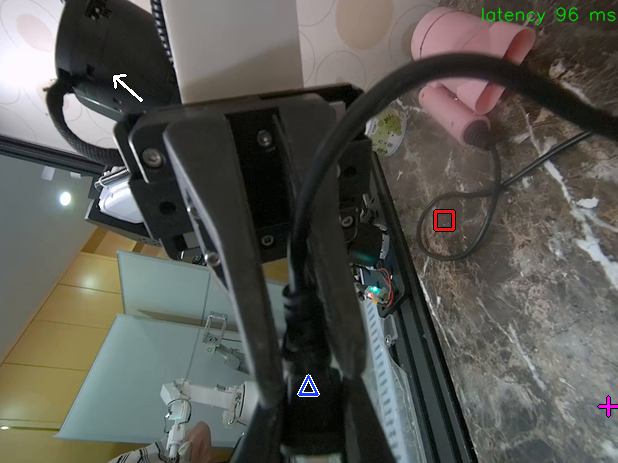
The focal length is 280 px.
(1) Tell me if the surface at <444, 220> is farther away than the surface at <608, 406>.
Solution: yes
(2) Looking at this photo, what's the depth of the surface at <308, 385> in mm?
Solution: Approximately 80 mm.
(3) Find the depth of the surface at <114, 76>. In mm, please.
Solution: The camera is 149 mm from the surface at <114, 76>.
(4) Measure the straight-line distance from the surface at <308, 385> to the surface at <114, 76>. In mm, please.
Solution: Close to 169 mm.
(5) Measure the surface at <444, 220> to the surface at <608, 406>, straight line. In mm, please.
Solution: My estimate is 202 mm.
